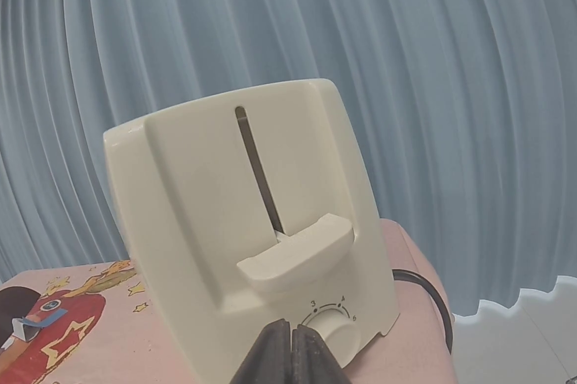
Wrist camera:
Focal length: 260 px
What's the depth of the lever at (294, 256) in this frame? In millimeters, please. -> About 95 mm.
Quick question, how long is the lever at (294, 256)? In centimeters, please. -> About 4.5 cm.
